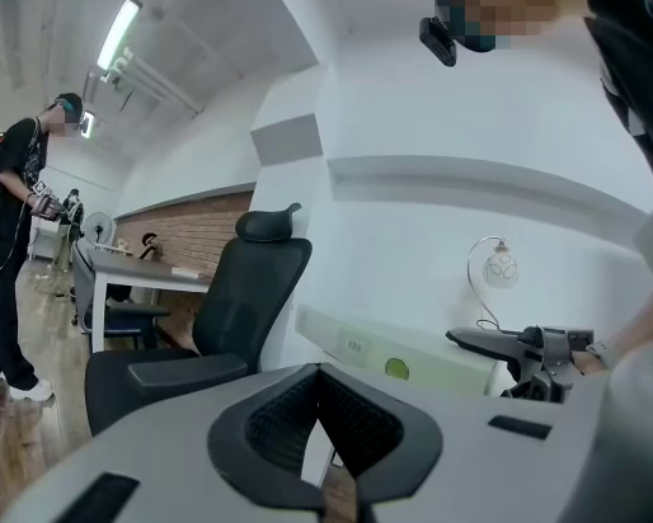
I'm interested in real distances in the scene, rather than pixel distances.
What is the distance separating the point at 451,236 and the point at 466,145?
405 mm

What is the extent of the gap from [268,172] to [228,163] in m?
0.565

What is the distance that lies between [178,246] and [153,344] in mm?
1301

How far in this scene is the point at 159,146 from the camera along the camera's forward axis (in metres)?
2.263

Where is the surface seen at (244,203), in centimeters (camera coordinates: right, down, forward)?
(-59.1, -42.4, 129.3)

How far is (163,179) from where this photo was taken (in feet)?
5.893

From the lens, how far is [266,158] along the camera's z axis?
3.250 ft

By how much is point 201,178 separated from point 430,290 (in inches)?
72.32

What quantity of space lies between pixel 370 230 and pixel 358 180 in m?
0.290

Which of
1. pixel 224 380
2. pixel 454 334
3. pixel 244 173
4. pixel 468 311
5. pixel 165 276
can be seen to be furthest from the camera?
pixel 244 173

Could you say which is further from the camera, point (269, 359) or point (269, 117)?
point (269, 117)

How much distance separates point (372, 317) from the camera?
832 millimetres

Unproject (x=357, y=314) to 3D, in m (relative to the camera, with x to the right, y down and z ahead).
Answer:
(0.145, 0.243, 0.861)

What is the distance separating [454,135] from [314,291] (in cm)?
96.5

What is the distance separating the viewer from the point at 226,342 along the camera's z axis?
25.11 inches

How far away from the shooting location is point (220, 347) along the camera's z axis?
0.646 meters

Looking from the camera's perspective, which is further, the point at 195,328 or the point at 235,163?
the point at 235,163

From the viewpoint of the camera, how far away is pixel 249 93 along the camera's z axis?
57.43 inches

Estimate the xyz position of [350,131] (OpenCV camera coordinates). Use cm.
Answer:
(12.5, -66.3, 87.2)

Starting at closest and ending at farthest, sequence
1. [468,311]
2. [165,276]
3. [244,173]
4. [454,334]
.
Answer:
1. [454,334]
2. [468,311]
3. [165,276]
4. [244,173]

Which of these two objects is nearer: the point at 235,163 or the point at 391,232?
the point at 391,232

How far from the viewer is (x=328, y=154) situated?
2.928 feet

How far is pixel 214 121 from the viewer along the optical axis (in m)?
1.588
